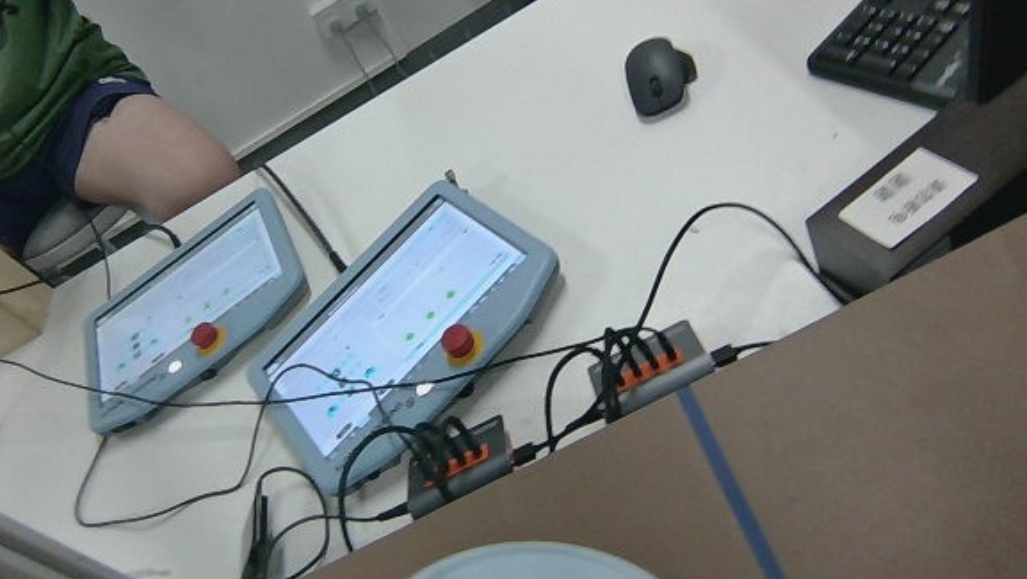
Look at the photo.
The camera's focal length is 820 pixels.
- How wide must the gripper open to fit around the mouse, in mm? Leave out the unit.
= 73
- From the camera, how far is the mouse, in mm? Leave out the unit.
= 862
